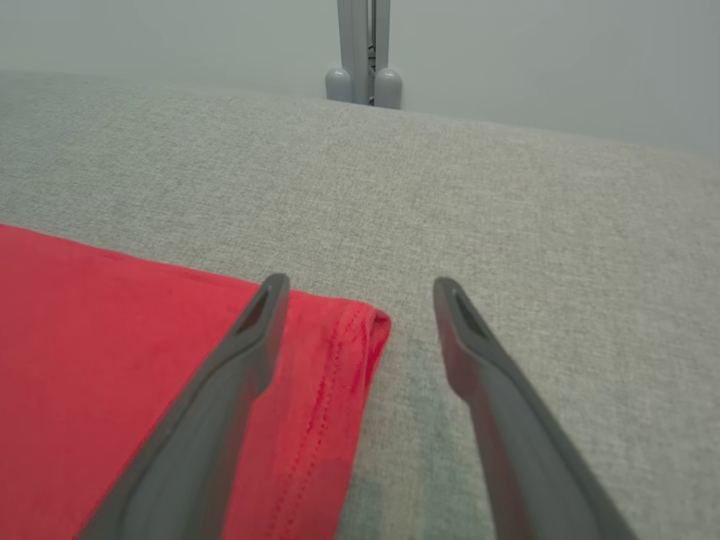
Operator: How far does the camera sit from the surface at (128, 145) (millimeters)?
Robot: 213 mm
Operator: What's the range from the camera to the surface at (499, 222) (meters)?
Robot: 0.174 m
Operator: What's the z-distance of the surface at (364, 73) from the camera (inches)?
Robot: 20.1 in
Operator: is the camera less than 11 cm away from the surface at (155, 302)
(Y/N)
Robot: N
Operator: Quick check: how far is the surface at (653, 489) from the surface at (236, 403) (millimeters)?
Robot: 128 mm
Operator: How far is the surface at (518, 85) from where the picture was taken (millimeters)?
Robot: 465 mm
